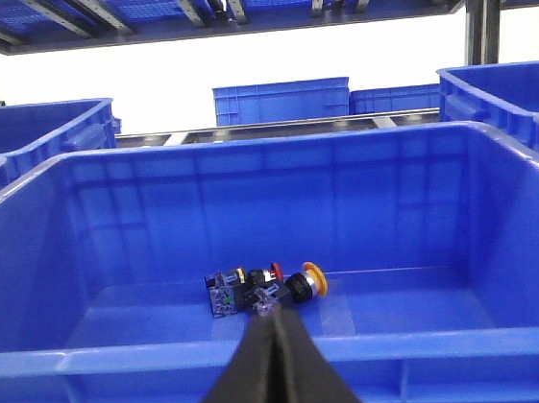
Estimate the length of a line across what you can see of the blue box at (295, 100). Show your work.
Physical span ~ 42.6 cm
Opposite edges: (215, 107), (347, 96)
Span in the image = sqrt((347 - 215)**2 + (107 - 96)**2) = 132 px
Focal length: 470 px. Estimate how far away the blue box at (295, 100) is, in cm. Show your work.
Distance = focal length * physical span / span in the image = 470 * 42.6 / 132 = 151.7 cm
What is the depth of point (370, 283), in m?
0.513
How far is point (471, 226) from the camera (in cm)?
47.7
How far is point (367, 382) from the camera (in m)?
0.197
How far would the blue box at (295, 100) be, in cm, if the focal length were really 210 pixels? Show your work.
Distance = focal length * physical span / span in the image = 210 * 42.6 / 132 = 67.8 cm
